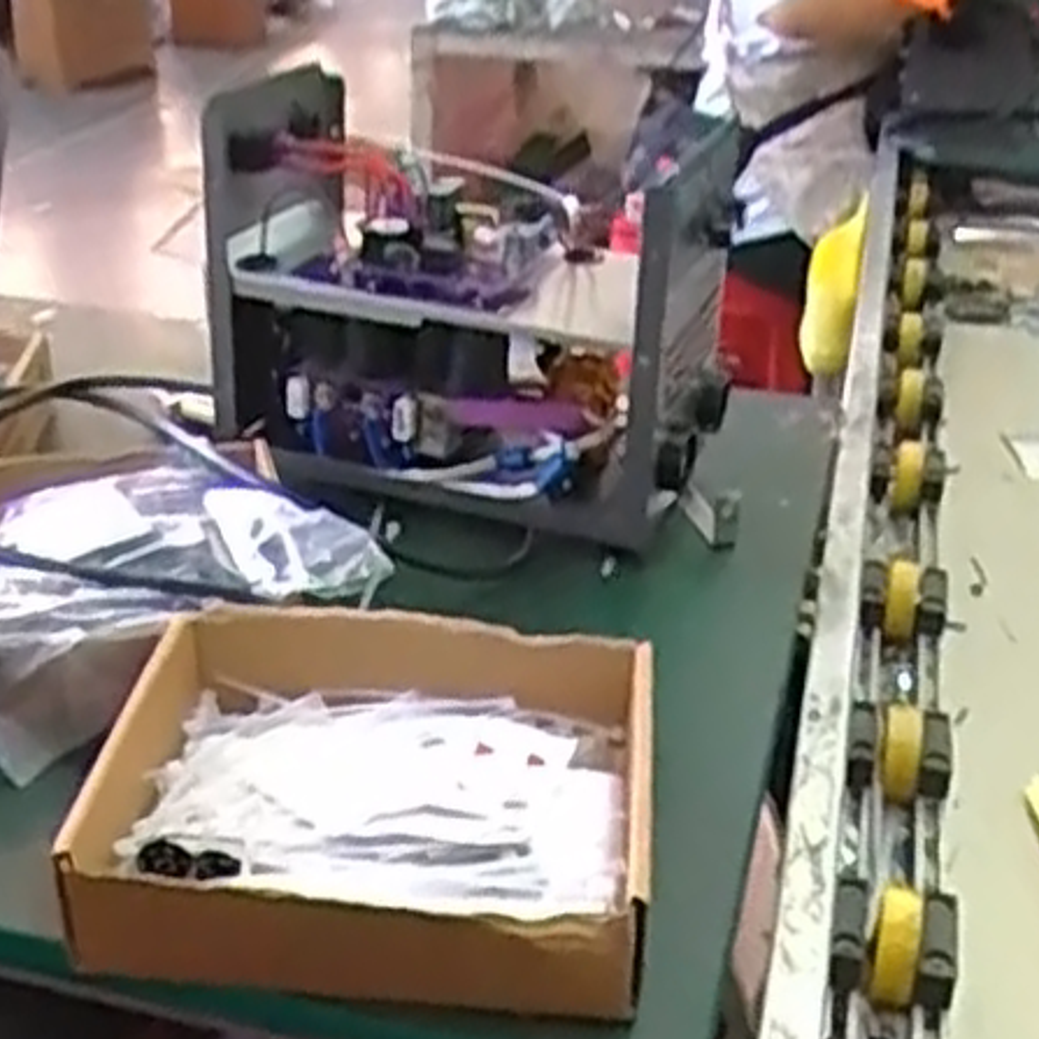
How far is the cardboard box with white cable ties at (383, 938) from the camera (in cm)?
59.7
